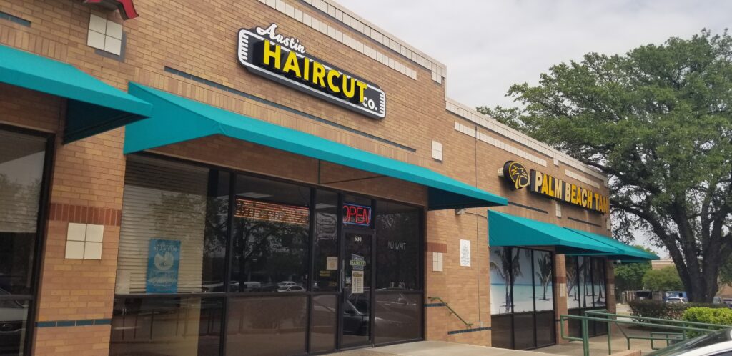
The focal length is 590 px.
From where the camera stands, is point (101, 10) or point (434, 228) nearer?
point (101, 10)

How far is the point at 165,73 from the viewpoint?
818 cm

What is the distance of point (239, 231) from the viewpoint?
903 centimetres

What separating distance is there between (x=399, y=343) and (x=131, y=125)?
6.91m

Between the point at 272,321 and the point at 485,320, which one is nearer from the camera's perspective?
the point at 272,321

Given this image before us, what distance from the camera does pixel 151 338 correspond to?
775 cm

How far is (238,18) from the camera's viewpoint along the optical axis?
9.25 meters

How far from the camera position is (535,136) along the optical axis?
29.2m

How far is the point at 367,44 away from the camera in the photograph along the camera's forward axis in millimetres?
11773

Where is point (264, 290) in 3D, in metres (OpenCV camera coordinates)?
(-1.59, 1.77, 9.28)

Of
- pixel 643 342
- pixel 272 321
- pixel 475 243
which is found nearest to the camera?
pixel 272 321

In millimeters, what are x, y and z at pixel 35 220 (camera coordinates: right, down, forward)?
(-3775, 486, 6738)

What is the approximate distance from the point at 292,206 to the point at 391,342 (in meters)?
3.68

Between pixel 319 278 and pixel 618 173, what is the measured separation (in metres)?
20.5

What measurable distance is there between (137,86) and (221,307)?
10.9 feet

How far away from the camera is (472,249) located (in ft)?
47.5

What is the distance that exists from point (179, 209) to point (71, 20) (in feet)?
9.14

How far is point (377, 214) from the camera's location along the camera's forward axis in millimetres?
11836

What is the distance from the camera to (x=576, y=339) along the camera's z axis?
13.2 meters

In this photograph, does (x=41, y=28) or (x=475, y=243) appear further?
(x=475, y=243)

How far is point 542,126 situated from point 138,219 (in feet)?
77.1

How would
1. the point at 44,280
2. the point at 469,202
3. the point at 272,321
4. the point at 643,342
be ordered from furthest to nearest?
1. the point at 643,342
2. the point at 469,202
3. the point at 272,321
4. the point at 44,280

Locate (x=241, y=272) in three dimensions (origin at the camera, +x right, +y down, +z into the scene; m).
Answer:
(-1.89, 1.44, 8.97)
